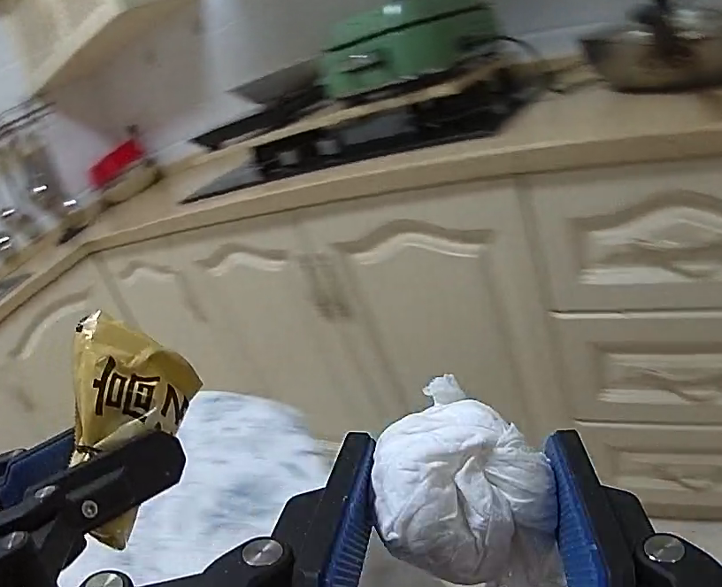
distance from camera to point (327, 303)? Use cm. 101.9
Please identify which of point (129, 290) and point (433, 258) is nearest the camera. point (433, 258)
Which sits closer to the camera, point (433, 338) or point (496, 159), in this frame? point (496, 159)
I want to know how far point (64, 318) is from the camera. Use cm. 133.6
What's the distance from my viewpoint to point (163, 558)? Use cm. 37.6
